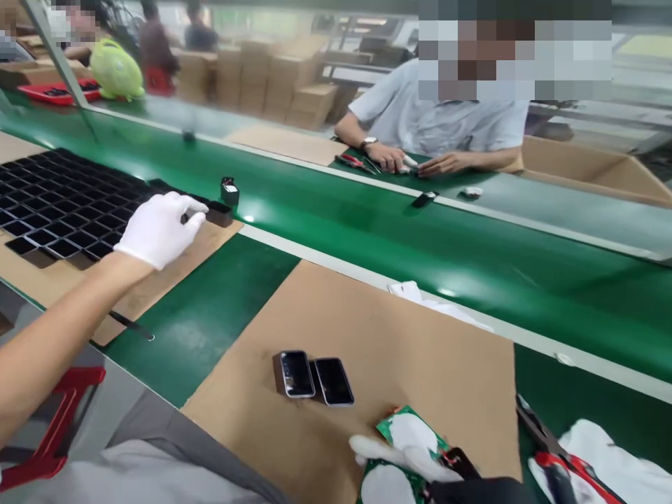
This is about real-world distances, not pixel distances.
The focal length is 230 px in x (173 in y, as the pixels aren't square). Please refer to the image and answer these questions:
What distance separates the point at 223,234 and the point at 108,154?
44.47 inches

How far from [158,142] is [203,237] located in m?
0.755

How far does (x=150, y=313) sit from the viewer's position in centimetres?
27.9

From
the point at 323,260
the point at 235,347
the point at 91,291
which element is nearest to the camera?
the point at 91,291

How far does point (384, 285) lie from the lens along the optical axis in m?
0.486

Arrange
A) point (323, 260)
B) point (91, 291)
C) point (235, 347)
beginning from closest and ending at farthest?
1. point (91, 291)
2. point (235, 347)
3. point (323, 260)

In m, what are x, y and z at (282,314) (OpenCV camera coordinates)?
(-0.078, 0.130, 0.361)

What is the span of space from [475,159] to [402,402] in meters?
0.877

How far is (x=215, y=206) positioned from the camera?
43.0 centimetres

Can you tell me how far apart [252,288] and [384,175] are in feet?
2.244

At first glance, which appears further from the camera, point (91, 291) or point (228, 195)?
point (228, 195)

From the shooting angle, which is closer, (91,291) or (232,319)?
(91,291)

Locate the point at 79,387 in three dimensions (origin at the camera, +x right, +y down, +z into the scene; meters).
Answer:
(-0.831, 0.631, 0.541)

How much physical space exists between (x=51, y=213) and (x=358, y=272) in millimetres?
597

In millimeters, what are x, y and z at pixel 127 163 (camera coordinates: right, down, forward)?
(-938, -568, 825)

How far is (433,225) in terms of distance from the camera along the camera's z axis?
0.751 m

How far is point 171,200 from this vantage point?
0.242m

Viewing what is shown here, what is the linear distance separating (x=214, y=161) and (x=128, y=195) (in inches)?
16.38

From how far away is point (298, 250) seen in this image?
47.2cm

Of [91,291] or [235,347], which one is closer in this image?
[91,291]

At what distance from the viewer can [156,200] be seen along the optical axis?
23.8 centimetres

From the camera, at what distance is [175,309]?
30.0cm

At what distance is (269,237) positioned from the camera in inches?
18.82
